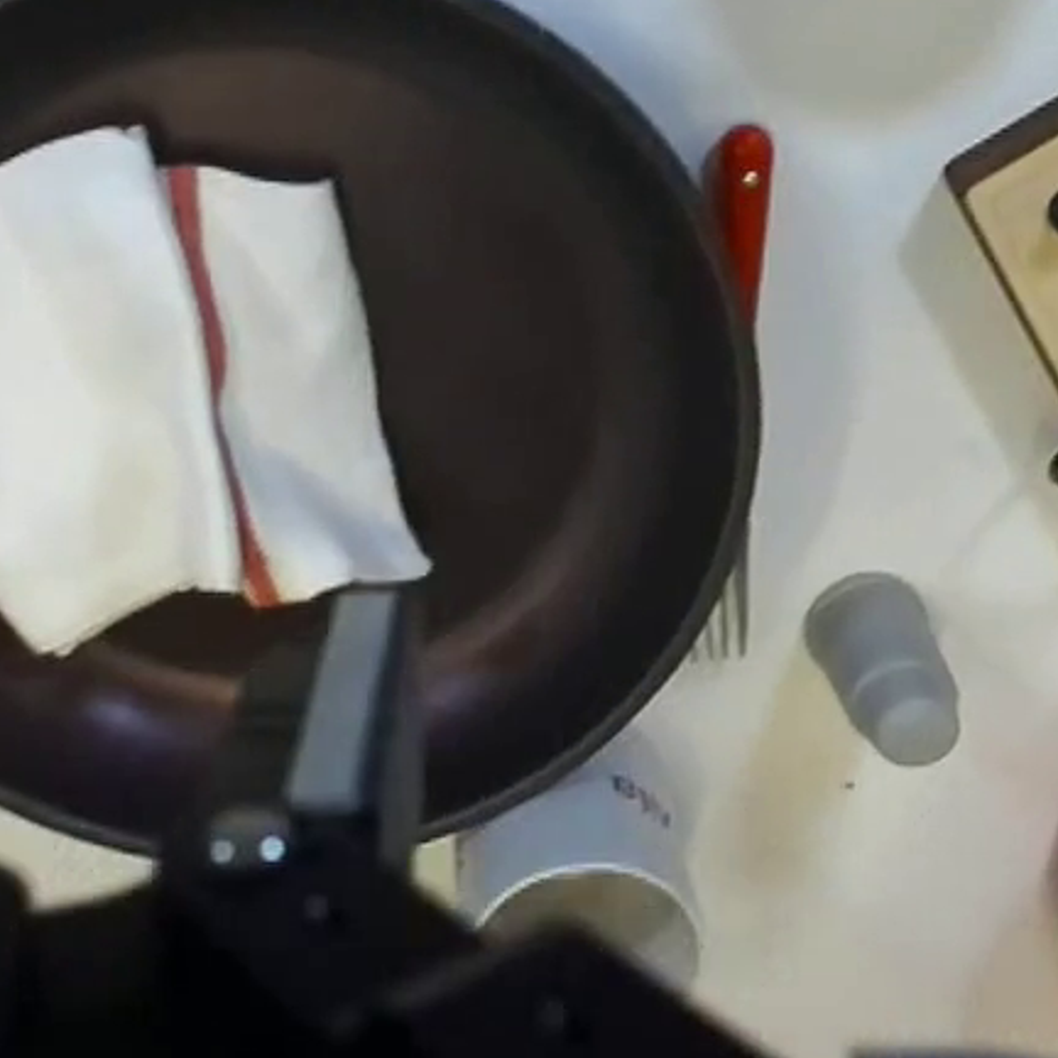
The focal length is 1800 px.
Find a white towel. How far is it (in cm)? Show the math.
Pixel: (79, 344)
Edges: (26, 156), (139, 605)
Size in the image = √((139 − 26)² + (605 − 156)²) = 463 px
Actual size ≈ 14.9 cm
Depth = focal length × actual size ÷ size in the image = 1800 × 14.9 ÷ 463 = 57.9 cm
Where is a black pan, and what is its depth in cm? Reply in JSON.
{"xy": [297, 57], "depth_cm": 54.8}
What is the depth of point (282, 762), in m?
0.127
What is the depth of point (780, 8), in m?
0.555
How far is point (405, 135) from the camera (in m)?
0.562
